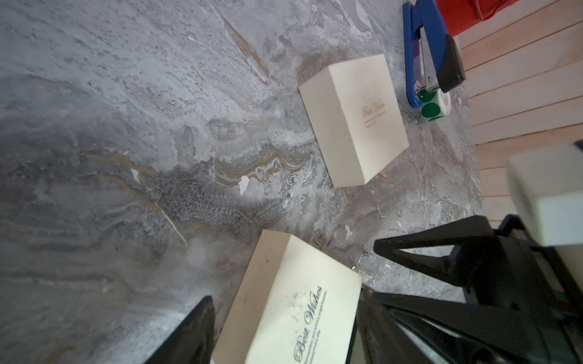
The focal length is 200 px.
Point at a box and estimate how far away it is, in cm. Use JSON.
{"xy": [349, 97], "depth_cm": 16.2}
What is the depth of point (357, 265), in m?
0.21
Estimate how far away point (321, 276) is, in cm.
13.2
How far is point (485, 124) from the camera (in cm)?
53.0
